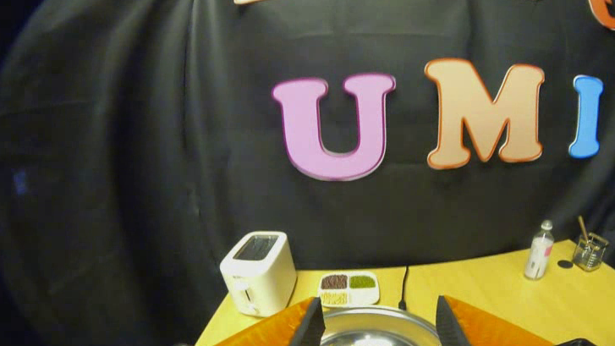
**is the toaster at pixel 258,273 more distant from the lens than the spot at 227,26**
no

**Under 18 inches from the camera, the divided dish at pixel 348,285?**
no

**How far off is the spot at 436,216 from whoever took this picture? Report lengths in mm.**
635 millimetres

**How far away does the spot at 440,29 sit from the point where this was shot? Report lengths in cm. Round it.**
52 centimetres

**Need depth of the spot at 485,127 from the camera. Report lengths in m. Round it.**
0.54 metres

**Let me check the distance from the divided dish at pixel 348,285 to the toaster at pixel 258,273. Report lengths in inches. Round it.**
10 inches

